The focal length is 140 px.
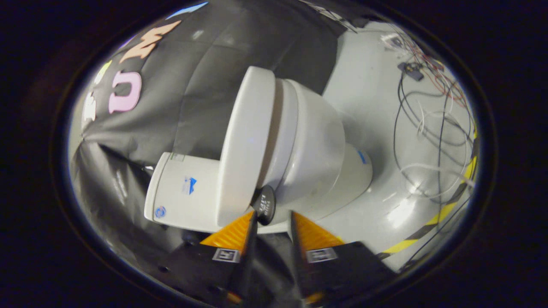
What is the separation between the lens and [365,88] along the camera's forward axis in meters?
0.379

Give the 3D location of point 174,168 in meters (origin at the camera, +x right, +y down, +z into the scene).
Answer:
(-0.393, 0.038, 0.433)

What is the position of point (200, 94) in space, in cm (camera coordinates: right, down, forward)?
(-35.5, -34.6, 51.0)

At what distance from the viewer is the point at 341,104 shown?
49.6 centimetres

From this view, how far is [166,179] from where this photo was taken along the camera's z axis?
0.385 metres

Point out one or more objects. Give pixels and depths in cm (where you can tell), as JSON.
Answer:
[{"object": "seat", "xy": [285, 128]}, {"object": "white tank", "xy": [184, 192], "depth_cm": 39.1}]

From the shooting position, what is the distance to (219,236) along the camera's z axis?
0.297 ft

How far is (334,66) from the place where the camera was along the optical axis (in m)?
0.552

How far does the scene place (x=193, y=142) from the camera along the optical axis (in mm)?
663

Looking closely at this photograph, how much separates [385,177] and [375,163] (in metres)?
0.058

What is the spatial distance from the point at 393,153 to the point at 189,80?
32.29 inches

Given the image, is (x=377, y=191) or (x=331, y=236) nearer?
(x=331, y=236)

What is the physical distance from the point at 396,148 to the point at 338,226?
1.042ft

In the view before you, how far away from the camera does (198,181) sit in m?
0.444

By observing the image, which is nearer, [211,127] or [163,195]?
[163,195]

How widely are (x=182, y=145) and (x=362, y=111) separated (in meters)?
0.871

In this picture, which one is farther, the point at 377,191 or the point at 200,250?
the point at 377,191

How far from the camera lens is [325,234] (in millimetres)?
92
